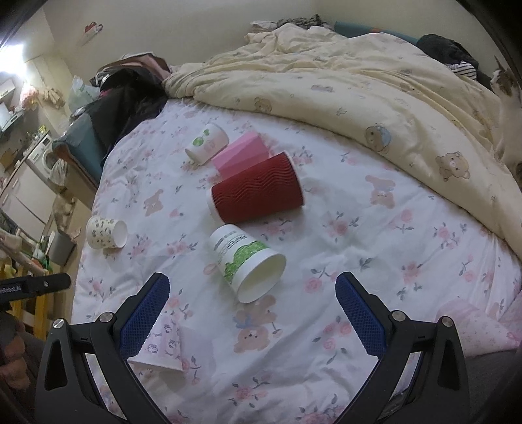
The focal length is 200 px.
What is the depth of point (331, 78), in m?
0.410
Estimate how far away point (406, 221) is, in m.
0.227
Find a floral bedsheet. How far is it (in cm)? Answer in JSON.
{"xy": [281, 358], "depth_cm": 18.0}
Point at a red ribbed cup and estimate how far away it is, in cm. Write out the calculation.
Location: (265, 189)
Opposite edges: (211, 210), (297, 177)
Size in the image = sqrt((297 - 211)^2 + (210 - 177)^2) = 92 px
Actual size ≈ 12.4 cm
Depth = focal length * actual size / size in the image = 200 * 12.4 / 92 = 27.0 cm
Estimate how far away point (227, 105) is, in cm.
52.8
